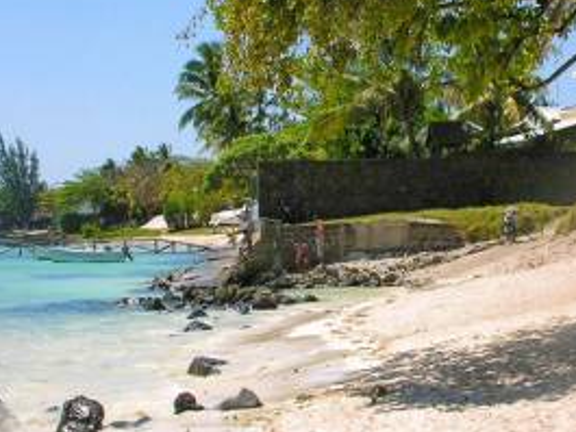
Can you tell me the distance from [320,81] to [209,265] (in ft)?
85.4

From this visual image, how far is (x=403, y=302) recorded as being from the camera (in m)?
23.0

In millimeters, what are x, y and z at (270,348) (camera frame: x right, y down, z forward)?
(-297, 2138, 19303)

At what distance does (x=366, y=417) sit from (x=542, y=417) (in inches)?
72.9

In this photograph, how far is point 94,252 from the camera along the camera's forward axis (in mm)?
64745

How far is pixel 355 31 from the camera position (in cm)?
1351

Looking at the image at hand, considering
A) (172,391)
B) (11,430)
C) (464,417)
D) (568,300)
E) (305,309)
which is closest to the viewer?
(464,417)

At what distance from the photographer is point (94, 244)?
74619 millimetres

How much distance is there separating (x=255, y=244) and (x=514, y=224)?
7320 mm

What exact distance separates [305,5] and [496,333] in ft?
18.6

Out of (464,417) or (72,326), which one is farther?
(72,326)

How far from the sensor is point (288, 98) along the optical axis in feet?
52.7

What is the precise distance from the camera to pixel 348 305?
26.0m

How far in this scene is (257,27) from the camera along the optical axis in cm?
1262

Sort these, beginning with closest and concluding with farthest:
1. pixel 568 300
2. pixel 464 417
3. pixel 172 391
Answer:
pixel 464 417 → pixel 172 391 → pixel 568 300

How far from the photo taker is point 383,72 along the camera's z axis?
18720 mm

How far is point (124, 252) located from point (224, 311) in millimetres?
33325

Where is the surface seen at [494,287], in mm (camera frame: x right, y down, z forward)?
(3712, 1318, 22508)

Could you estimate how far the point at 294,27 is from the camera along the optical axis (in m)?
12.9

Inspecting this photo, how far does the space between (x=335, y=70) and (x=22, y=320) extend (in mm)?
16595

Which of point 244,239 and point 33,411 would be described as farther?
point 244,239

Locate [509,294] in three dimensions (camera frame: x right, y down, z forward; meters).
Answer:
(3.68, 1.33, 20.80)

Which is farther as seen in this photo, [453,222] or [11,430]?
[453,222]
